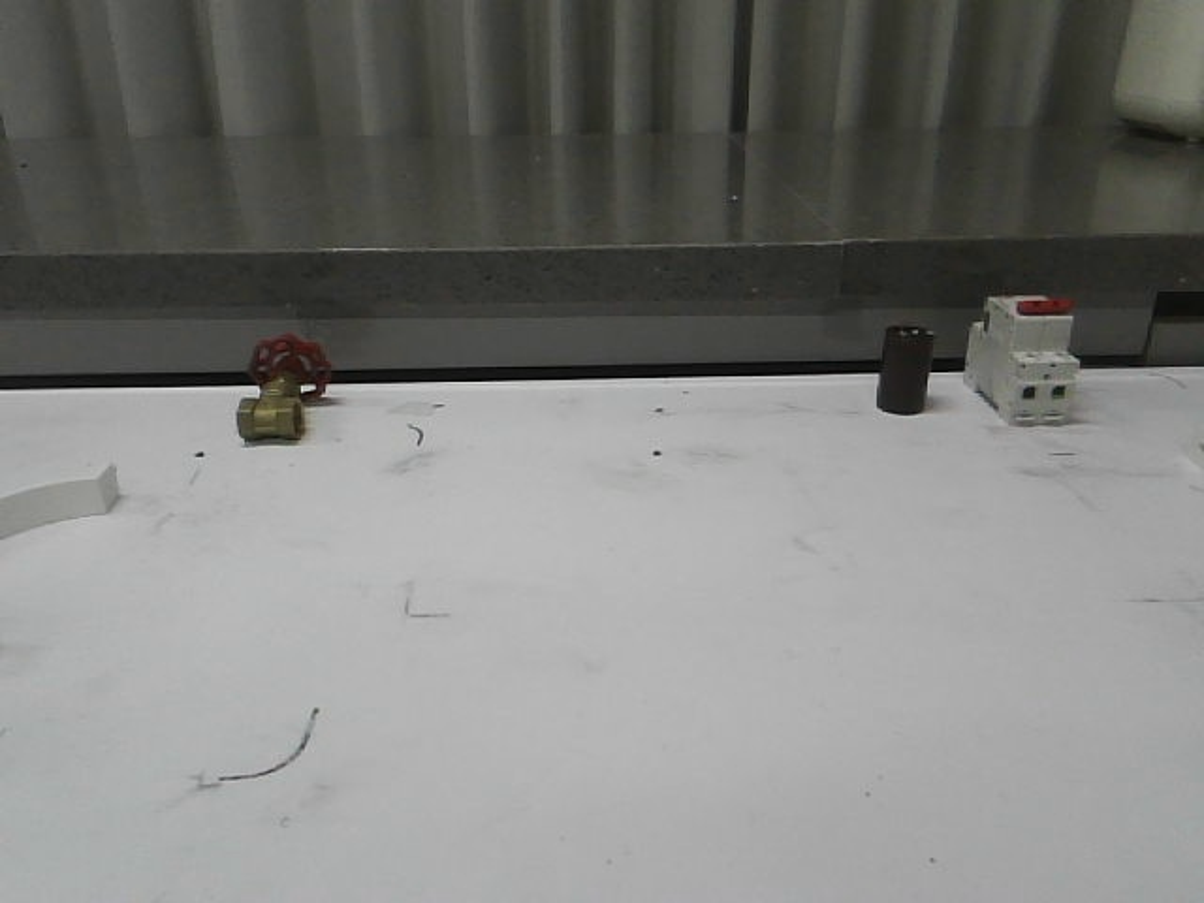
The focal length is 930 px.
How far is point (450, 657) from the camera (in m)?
0.378
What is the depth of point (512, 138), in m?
1.240
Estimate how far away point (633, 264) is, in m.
0.622
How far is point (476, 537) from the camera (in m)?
0.465
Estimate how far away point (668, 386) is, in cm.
64.8
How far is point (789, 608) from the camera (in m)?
0.405
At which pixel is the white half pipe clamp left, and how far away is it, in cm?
(23, 510), 46.9 cm
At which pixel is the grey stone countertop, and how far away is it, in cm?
(93, 224), 128.2 cm
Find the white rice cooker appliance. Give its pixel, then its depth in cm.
(1159, 79), 101.3 cm
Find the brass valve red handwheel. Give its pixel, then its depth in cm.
(292, 373), 60.2 cm
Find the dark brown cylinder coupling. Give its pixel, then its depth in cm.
(903, 373), 57.8 cm
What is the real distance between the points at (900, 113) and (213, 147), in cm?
94.9
